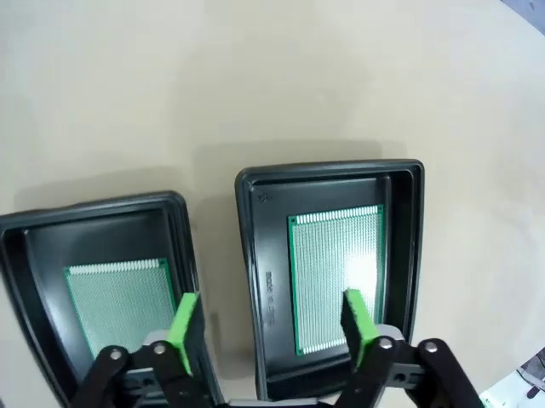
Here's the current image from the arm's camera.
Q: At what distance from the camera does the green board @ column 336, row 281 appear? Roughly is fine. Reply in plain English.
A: Relative to the camera, the green board @ column 336, row 281 sits at a depth of 24 cm.
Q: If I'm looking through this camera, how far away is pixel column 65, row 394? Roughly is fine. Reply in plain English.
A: In this image, the depth of pixel column 65, row 394 is roughly 17 cm.
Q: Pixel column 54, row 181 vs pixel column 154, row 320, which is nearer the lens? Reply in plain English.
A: Comparing pixel column 54, row 181 with pixel column 154, row 320, the nearer to the camera is pixel column 54, row 181.
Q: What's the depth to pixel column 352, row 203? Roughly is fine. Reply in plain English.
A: Pixel column 352, row 203 is at a depth of 23 cm.
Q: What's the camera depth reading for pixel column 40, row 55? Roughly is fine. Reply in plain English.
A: The distance between the camera and pixel column 40, row 55 comes out to 15 cm.
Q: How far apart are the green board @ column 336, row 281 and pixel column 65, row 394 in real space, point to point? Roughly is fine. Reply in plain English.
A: The distance separating the green board @ column 336, row 281 and pixel column 65, row 394 is roughly 24 cm.
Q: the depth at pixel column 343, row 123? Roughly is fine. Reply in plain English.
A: Pixel column 343, row 123 has a depth from the camera of 22 cm.
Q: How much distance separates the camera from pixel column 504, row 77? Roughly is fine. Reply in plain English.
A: From where the picture was taken, pixel column 504, row 77 is about 26 cm away.
